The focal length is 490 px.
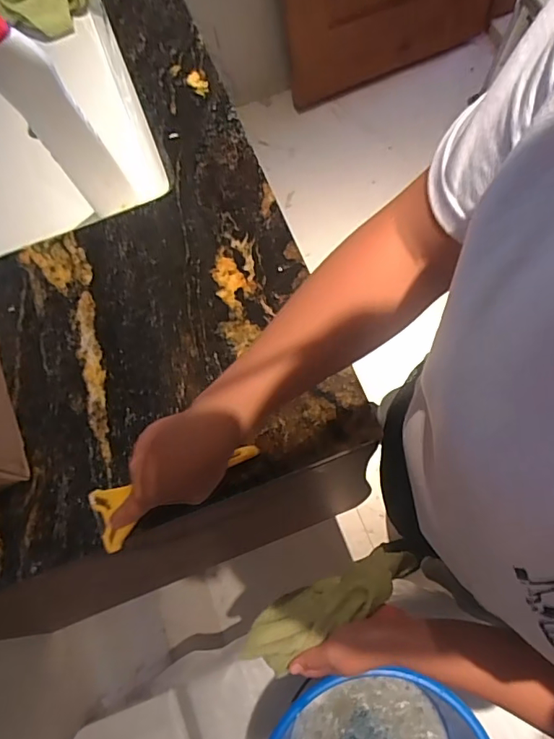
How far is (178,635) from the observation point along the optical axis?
3.846ft

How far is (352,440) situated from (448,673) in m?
0.223

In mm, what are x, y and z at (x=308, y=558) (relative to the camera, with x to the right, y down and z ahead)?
(85, 501, 1245)

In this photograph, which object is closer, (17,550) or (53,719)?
(17,550)

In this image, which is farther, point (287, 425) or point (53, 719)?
point (53, 719)

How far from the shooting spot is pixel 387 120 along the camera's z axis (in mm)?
1656

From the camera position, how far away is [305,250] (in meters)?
1.551

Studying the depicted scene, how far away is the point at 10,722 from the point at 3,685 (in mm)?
59

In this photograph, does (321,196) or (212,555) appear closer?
(212,555)

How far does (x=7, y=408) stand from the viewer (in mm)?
526

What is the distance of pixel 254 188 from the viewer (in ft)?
2.020

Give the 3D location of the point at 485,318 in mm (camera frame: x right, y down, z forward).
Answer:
(95, -22, 220)

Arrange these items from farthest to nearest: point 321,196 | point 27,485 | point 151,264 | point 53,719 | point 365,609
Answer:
point 321,196
point 53,719
point 151,264
point 27,485
point 365,609

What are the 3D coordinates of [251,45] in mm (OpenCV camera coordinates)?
(-59, -948, 1645)

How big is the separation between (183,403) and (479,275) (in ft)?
1.179

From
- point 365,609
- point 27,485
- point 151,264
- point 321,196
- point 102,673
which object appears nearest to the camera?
point 365,609

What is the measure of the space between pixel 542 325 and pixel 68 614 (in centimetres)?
81.1

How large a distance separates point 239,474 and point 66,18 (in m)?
0.889

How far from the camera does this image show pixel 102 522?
472 mm

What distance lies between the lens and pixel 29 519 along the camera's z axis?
48.9 cm

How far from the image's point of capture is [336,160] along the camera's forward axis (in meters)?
1.629

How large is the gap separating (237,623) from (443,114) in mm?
1604

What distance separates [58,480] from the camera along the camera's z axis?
50.4 cm
